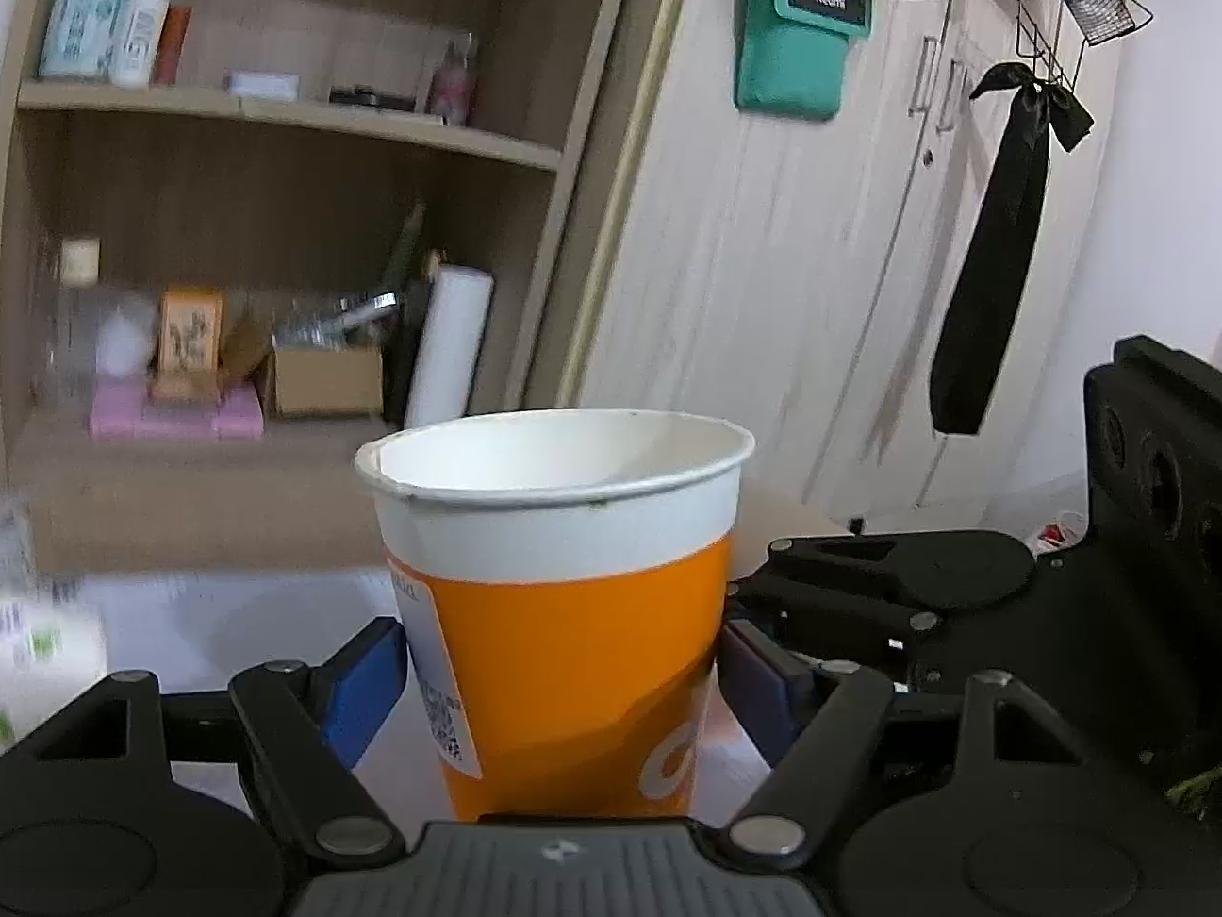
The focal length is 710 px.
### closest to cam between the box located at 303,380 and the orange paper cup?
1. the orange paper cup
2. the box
1

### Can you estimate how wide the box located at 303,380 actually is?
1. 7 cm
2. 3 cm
1

